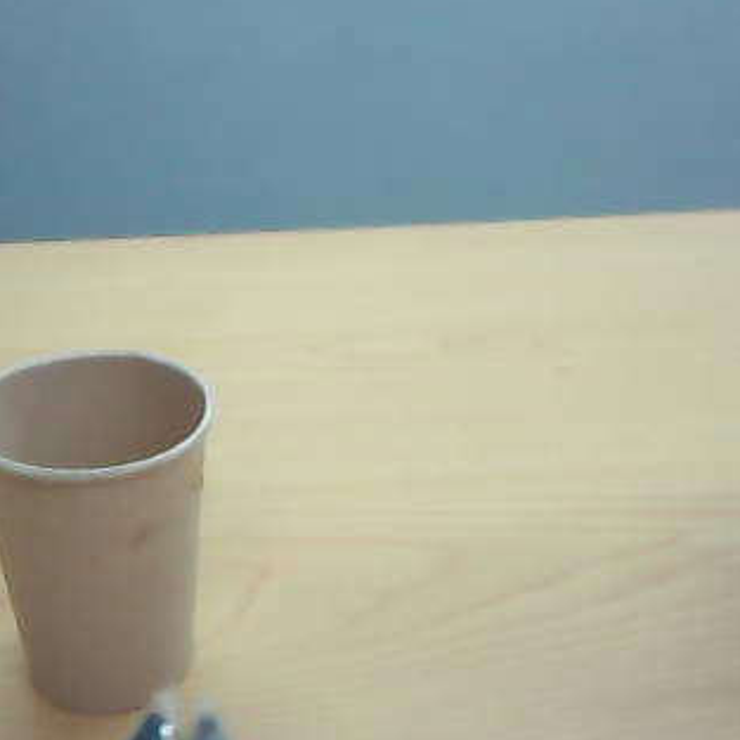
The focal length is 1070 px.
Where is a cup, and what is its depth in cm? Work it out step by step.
Position in the image: (83, 440)
Edges: (85, 353), (85, 710)
Size in the image = 710 - 353 = 357 px
Actual size ≈ 10.9 cm
Depth = focal length * actual size / size in the image = 1070 * 10.9 / 357 = 32.7 cm
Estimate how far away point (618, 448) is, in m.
0.47
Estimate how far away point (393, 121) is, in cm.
71.3
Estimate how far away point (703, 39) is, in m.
0.71
